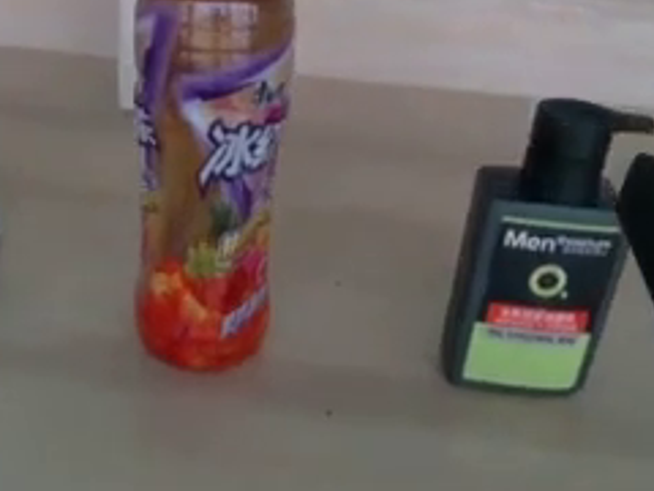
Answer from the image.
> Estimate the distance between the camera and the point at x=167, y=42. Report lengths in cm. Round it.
28
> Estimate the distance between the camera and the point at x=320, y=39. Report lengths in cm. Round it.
66
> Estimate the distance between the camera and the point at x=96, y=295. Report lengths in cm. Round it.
42
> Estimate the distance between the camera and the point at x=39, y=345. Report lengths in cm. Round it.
39
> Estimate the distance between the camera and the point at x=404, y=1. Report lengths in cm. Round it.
64
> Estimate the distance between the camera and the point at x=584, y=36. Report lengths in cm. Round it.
65
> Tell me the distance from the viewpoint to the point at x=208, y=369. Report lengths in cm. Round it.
38
